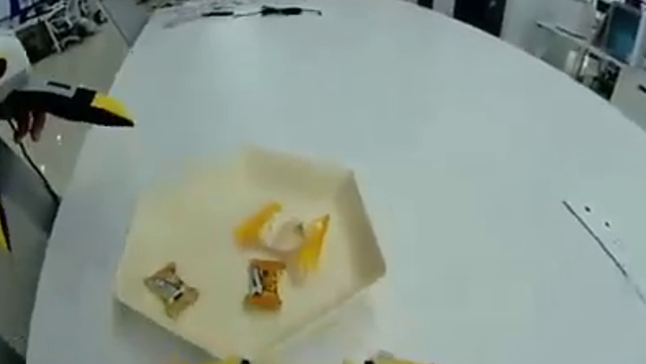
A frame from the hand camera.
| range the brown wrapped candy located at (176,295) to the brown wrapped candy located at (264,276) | 6.8 cm. |
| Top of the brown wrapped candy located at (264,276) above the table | 1.7 cm. |
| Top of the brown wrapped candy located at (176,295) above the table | 1.6 cm. |
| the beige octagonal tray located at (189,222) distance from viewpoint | 30.6 cm. |
